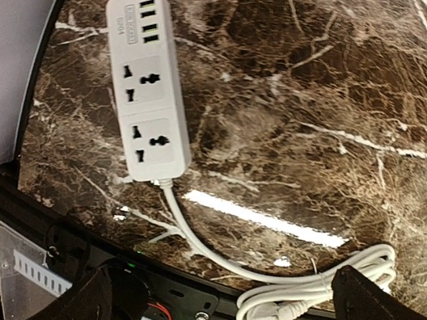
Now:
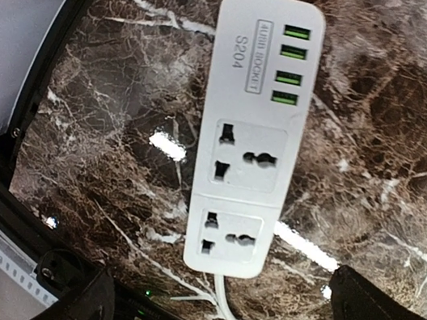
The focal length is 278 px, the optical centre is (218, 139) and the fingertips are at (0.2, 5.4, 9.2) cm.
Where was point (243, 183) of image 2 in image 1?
[145, 97]
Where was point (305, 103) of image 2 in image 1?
[163, 37]
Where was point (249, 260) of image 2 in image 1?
[173, 158]
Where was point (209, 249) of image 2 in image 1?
[142, 157]
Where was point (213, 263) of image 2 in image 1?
[150, 169]
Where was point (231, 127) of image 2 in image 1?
[128, 66]
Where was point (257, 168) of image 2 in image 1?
[149, 84]
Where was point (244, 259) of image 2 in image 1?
[170, 158]
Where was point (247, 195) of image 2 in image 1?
[150, 105]
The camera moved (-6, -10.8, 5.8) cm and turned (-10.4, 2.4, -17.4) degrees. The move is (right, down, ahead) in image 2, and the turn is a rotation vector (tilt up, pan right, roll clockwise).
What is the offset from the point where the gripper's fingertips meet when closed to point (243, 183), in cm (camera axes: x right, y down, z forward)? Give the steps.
In image 1: (145, 97)
Lens distortion: small
With the camera's turn undone = (145, 97) rotated by (10.4, -2.4, 17.4) degrees = (153, 20)
Parallax in y = 20 - 183 = -163 px
Pixels from centre = 20 - 139 = -119 px
Depth = (focal length · move down - pixels from centre · move ahead) / parallax = (278 · (-10.8) - (-119) · 5.8) / (-163) = (-3002.4 - (-690.2)) / (-163) = -2312.2 / (-163) = 14.2 cm
Right of the camera = (x - centre x) · depth / focal length = (243 - 218) · 14.2 / 278 = 1.3 cm
Down from the camera = (y - centre y) · depth / focal length = (183 - 139) · 14.2 / 278 = 2.2 cm
From the fingertips = (right, down, depth) - fingertips = (1.3, 2.2, 14.2) - (0.2, 5.4, 9.2) = (1.1, -3.2, 5.0) cm
Is that point where the fingertips would close? no
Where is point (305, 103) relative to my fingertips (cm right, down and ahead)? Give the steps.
In image 1: (163, 37)
Lens distortion: too large to triangulate
Depth by eye ≈ 12.5 cm
Right of the camera = (x - centre x) · depth / focal length = (305 - 218) · 12.5 / 278 = 3.9 cm
Down from the camera = (y - centre y) · depth / focal length = (103 - 139) · 12.5 / 278 = -1.6 cm
From the fingertips = (right, down, depth) - fingertips = (3.9, -1.6, 12.5) - (0.2, 5.4, 9.2) = (3.7, -7.0, 3.3) cm
Is that point where the fingertips would close? no
